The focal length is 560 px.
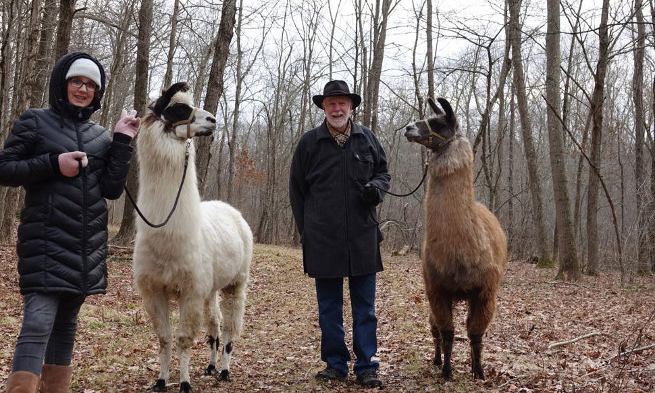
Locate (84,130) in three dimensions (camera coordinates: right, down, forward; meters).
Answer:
(-1.44, -0.39, 3.29)

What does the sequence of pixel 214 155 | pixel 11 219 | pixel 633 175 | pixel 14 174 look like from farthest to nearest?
pixel 214 155 → pixel 633 175 → pixel 11 219 → pixel 14 174

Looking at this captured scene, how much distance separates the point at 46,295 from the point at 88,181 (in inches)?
25.9

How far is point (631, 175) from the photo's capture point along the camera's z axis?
26220 mm

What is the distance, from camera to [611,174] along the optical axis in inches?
1039

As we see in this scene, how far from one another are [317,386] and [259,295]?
245 inches

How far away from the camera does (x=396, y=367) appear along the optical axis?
5.31 m

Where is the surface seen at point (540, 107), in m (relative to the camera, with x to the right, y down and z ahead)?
(12.83, -5.35, 33.76)

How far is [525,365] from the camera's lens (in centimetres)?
510

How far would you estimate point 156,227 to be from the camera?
4.21m

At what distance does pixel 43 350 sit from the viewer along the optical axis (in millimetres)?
2993

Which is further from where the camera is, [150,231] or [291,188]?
[291,188]

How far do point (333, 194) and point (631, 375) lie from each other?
2818mm

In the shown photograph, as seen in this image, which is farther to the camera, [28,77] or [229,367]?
[28,77]

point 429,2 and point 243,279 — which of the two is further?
point 429,2

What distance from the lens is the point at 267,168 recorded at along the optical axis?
103 ft

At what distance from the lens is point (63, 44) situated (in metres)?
7.80

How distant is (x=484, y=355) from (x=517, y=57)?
9386mm

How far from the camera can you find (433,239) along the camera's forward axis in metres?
4.64

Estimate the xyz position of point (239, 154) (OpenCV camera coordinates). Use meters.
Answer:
(-5.33, -2.51, 33.80)

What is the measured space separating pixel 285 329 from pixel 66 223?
4927mm

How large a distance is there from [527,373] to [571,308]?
3.95 m

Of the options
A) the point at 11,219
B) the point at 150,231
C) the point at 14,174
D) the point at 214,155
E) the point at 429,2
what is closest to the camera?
the point at 14,174
